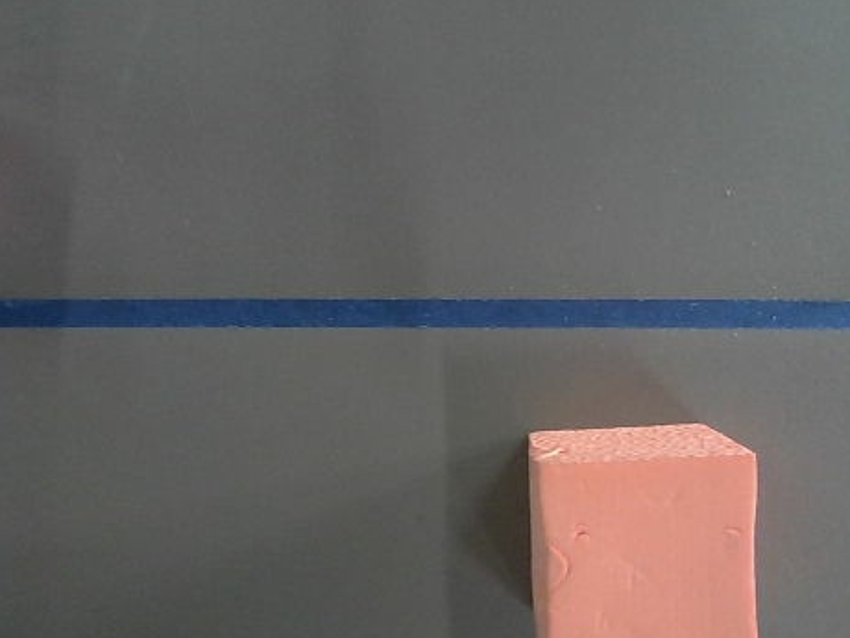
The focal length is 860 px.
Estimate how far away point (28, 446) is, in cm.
29.2
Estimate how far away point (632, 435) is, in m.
0.276
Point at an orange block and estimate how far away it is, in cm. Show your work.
Pixel: (643, 511)
Edge pixels: (532, 561), (753, 552)
Span in the image = √((753 − 532)² + (561 − 552)²) = 221 px
Real span ≈ 5.9 cm
Distance = focal length × real span / span in the image = 860 × 5.9 / 221 = 23.0 cm
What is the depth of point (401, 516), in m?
0.292
